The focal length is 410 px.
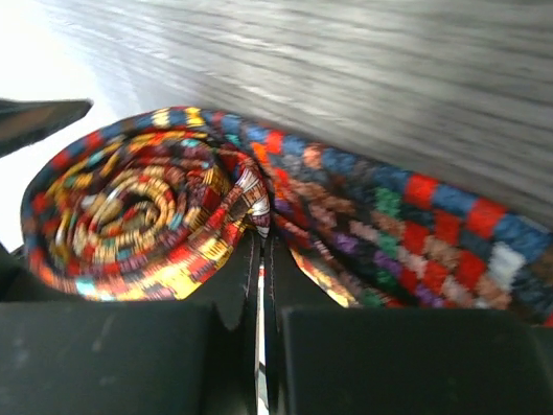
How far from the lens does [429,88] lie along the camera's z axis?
0.073 metres

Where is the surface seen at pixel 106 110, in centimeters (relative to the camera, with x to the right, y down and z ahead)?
(-9.9, -5.6, 23.3)

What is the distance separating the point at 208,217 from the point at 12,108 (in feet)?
0.302

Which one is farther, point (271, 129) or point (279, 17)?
point (271, 129)

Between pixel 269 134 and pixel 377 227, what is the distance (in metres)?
0.041

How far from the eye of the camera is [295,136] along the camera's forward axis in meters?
0.112

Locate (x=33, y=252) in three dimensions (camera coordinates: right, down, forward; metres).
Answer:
(-0.078, 0.014, 0.130)

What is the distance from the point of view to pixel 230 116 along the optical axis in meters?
0.130

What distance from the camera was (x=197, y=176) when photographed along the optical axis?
0.134m

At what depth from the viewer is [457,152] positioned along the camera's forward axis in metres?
0.077

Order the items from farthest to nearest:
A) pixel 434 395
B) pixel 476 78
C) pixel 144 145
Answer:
1. pixel 144 145
2. pixel 476 78
3. pixel 434 395

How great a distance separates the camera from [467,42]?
0.206 feet

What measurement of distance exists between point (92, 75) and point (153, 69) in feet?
0.265

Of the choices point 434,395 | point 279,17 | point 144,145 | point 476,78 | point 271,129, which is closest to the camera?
point 434,395

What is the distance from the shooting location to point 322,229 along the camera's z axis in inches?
4.68

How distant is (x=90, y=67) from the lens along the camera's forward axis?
0.680ft

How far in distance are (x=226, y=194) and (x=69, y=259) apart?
54mm

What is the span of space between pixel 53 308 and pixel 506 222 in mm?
73

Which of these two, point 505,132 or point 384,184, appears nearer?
point 505,132

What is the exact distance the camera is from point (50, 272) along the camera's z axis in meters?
0.128

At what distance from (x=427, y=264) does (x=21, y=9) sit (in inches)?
10.67

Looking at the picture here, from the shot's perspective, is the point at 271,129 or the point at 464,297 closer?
the point at 464,297

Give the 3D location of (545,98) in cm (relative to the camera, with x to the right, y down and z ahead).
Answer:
(4.0, -1.6, 6.0)
